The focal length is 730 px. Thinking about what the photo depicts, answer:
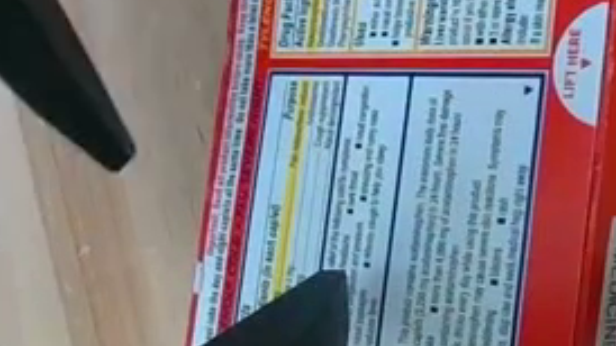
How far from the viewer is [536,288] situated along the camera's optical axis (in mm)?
100

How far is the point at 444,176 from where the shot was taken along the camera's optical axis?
0.110m

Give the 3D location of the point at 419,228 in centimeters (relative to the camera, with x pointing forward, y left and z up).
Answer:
(11.2, -1.7, -0.9)

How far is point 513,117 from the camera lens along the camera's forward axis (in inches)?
4.09

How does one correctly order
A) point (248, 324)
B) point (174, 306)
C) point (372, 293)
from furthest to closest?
point (174, 306) → point (372, 293) → point (248, 324)

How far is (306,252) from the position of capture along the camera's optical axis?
126 mm

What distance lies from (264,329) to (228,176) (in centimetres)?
6.0

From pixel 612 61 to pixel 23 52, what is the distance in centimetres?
8.6

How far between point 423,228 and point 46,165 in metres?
0.118

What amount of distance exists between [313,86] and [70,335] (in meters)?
0.095

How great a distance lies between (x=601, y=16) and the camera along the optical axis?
97 mm

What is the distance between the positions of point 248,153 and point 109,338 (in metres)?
0.065

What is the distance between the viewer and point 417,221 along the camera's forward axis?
11.3 centimetres

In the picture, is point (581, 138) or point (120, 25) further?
point (120, 25)

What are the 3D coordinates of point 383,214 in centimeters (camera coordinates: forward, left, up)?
(11.7, -1.2, -0.7)

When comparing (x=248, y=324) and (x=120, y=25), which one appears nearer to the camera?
(x=248, y=324)

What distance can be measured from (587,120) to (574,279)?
0.022m

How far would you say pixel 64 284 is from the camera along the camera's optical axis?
7.42 inches

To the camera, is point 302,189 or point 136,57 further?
point 136,57

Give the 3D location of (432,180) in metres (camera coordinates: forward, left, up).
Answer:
(0.111, -0.019, -0.001)

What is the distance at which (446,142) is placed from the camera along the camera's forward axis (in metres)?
0.110

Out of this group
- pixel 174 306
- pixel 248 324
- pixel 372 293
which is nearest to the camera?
pixel 248 324

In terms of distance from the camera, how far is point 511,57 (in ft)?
0.344
